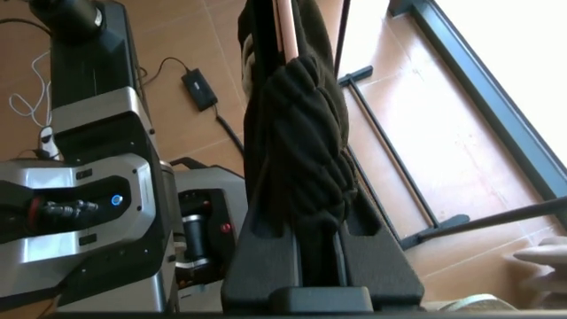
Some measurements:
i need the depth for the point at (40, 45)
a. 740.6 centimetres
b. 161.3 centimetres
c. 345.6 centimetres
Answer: b.
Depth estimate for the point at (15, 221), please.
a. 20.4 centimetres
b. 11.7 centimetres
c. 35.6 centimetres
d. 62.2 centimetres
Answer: c.
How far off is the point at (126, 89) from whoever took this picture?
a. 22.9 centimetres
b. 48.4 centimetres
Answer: b.
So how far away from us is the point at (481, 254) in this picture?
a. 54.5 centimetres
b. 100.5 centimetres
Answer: b.
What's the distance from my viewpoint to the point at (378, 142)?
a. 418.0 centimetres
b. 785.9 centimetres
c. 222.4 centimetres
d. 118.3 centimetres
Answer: d.
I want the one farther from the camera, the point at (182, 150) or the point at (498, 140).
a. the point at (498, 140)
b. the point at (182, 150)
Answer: b.
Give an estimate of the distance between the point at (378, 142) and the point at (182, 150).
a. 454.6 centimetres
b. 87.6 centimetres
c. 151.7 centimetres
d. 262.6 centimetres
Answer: b.
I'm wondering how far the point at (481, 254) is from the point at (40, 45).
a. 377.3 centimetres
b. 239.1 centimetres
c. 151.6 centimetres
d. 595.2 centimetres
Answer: b.
